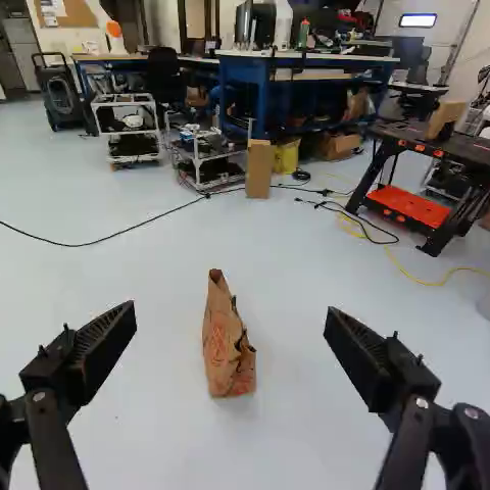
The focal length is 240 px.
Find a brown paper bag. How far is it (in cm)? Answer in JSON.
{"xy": [226, 352], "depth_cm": 81.5}
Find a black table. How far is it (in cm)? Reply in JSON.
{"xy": [484, 150], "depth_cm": 133.8}
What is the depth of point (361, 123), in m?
2.86
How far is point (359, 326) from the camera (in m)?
0.15
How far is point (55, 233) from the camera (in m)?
1.69
